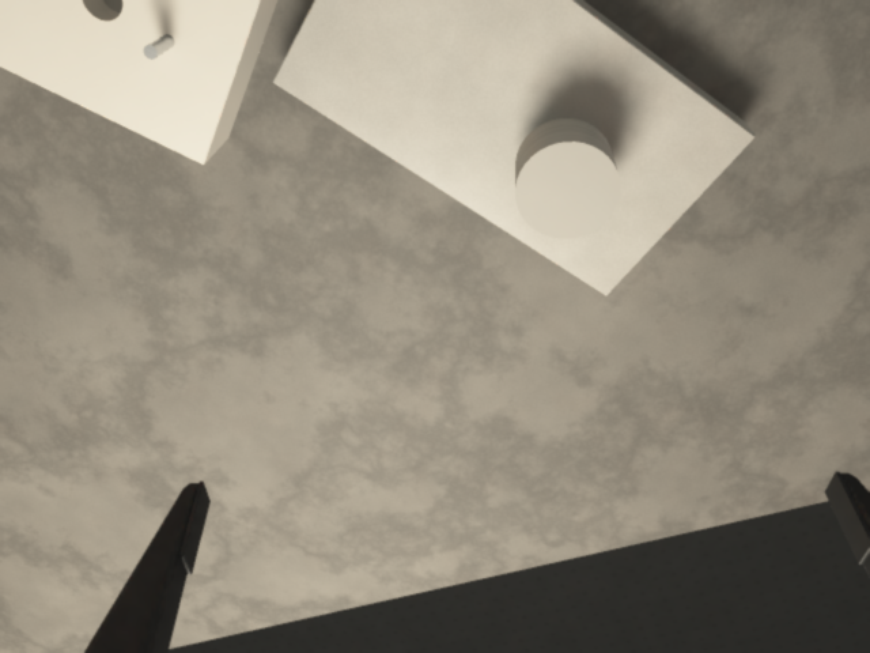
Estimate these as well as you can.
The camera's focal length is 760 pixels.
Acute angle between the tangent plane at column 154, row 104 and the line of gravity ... 90°
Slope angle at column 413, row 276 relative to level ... 0°
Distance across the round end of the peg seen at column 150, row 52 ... 5 millimeters
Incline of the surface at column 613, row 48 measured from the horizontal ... 0°
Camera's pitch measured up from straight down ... 34°
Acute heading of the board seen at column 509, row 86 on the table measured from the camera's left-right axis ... 33°
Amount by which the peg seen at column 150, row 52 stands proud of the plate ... 17 millimeters
